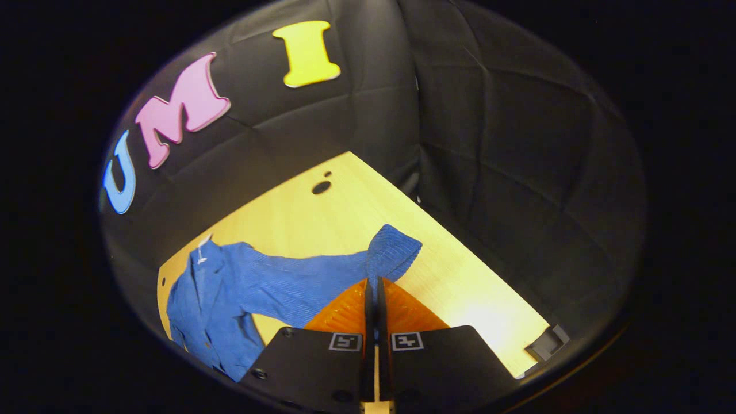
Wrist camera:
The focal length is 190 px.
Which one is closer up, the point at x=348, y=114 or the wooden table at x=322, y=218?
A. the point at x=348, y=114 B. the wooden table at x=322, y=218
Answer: B
